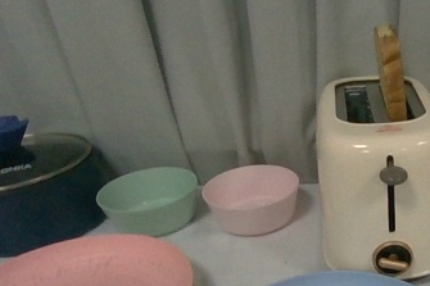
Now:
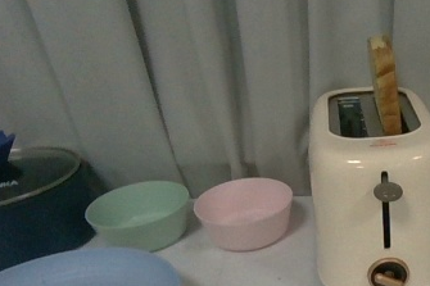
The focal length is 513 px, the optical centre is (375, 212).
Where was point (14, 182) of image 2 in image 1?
[28, 166]
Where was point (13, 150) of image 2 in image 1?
[26, 135]
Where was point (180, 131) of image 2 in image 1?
[189, 118]
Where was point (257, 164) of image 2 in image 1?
[264, 152]
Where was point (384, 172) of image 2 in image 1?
[390, 156]
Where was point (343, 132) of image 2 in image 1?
[350, 119]
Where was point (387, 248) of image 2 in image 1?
[391, 231]
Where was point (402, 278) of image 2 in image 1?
[406, 261]
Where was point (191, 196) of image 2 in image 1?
[199, 182]
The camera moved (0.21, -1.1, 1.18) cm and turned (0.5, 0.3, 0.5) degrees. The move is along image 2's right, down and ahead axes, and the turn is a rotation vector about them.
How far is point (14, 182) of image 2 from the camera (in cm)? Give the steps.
Match in image 1: (28, 166)
Lens distortion: too large to triangulate
Estimated depth ≈ 56.6 cm
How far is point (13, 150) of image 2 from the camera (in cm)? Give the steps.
Match in image 1: (26, 135)
Lens distortion: too large to triangulate
Estimated depth ≈ 65.2 cm
